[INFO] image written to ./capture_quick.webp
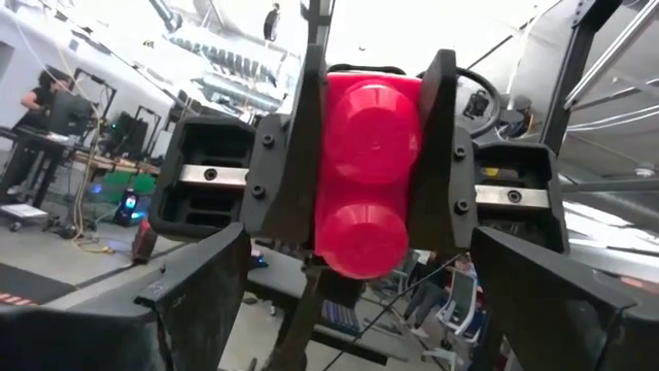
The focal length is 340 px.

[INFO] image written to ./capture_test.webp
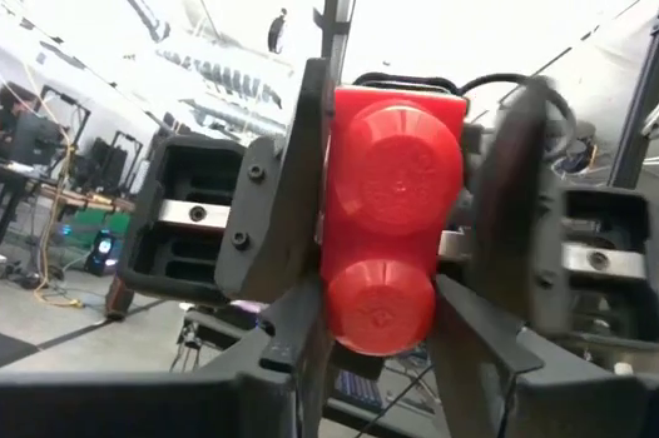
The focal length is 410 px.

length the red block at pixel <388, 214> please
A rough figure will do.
6 cm
